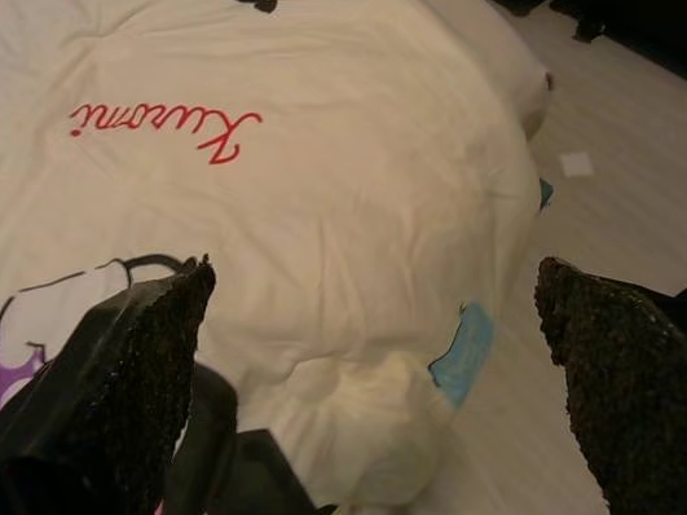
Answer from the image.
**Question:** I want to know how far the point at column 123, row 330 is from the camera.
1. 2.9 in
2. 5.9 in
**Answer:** 1

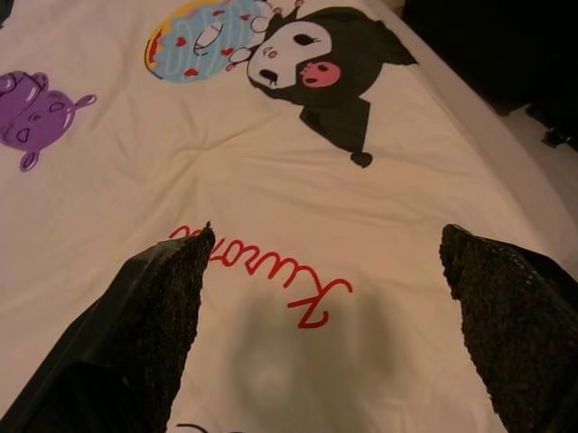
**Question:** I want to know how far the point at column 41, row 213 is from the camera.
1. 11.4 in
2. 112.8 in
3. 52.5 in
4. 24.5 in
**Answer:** 1

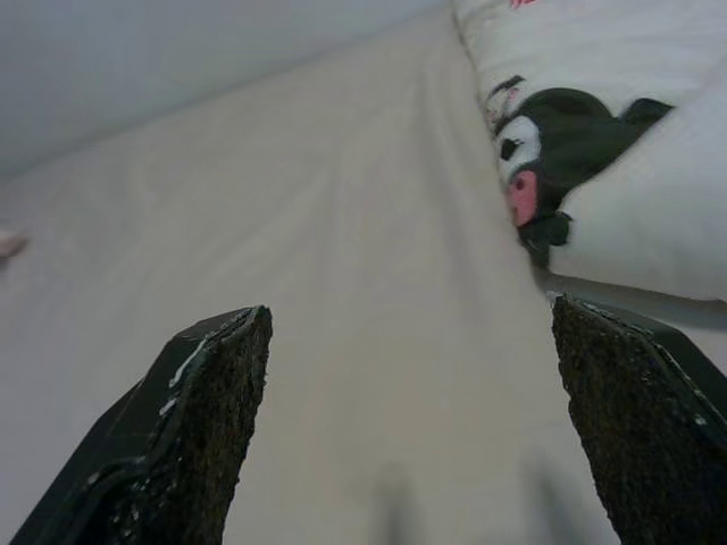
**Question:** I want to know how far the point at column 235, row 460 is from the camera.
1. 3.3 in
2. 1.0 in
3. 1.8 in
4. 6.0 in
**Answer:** 1

